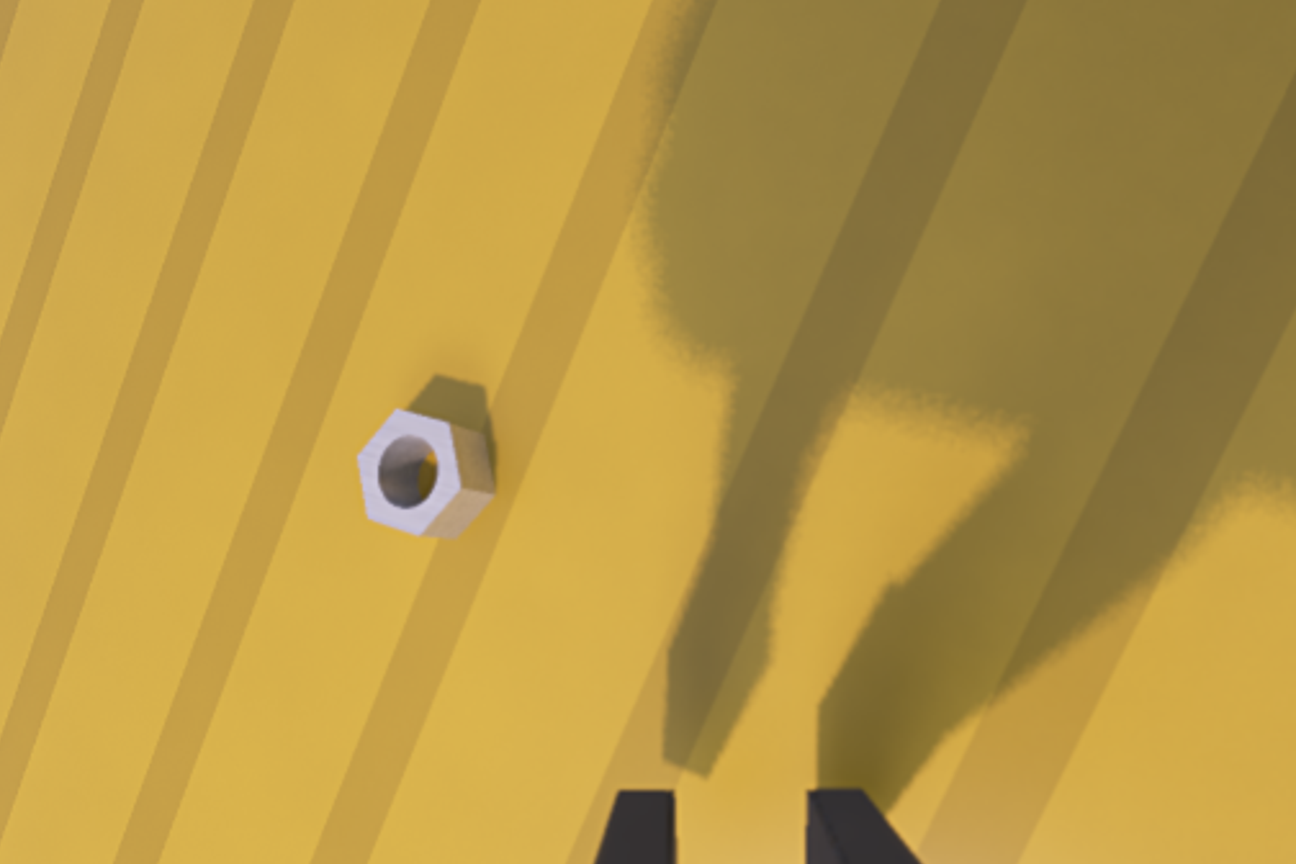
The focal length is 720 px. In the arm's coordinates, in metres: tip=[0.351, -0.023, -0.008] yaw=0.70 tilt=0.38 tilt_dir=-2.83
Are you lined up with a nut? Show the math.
Nut: at (402, 477)
Spot straight below the gripper: (761, 815)
Offset right in the picture ≈ -0.064 m
Offset up in the picture ≈ 0.054 m
Picture right, in the arm's axes = (cos(yaw), sin(yaw)) = (cos(0.70), sin(0.70)) = (0.765, 0.644)
Picture up, in the arm's axes = (-sin(yaw), cos(yaw)) = (-0.644, 0.765)
Move = offset right * picture right + offset up * picture up = -0.064 * (0.765, 0.644) + 0.054 * (-0.644, 0.765) = (-0.084, 0.000) m
New position = tip + move = (0.351, -0.023) + (-0.084, 0.000) = (0.267, -0.023) m
Distance to move = sqrt((-0.084)^2 + 0.000^2) = 0.084 m
Lined up (within 0.02 m)? 0.084 >= 0.02, so no
